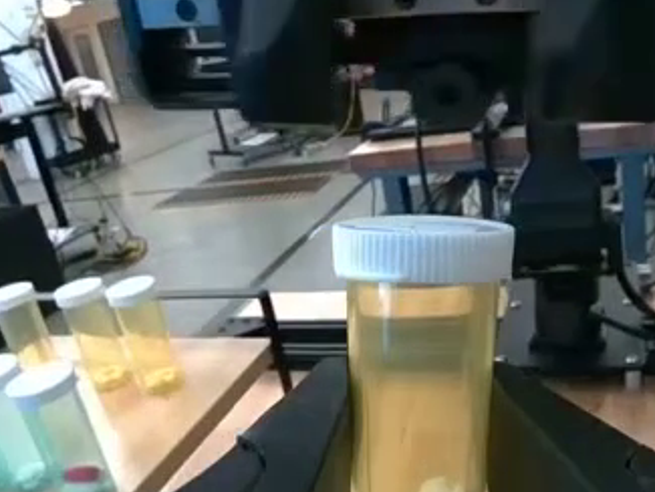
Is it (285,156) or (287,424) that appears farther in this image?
(285,156)

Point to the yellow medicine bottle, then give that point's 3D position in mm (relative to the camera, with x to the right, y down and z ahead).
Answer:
(418, 426), at (13, 26, 91)

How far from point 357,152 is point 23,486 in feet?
4.64

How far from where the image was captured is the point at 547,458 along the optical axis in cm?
7.3

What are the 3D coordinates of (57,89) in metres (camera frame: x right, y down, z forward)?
(-1.798, -1.040, 4.522)

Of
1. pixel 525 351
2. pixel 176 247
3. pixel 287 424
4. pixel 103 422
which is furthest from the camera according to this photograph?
pixel 176 247

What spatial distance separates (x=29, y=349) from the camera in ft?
1.30

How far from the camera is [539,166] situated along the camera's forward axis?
20.39 inches

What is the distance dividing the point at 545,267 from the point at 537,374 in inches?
3.62

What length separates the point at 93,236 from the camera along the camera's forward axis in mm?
4192

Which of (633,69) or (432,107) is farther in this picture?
(432,107)

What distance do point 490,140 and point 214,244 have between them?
104.70 inches

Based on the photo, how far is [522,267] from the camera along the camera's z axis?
535mm

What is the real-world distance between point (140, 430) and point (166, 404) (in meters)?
0.02

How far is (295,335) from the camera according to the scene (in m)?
0.70

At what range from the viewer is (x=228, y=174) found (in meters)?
5.41

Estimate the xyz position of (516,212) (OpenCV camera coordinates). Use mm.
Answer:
(153, -27, 522)

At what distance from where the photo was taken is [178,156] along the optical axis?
596.3 centimetres
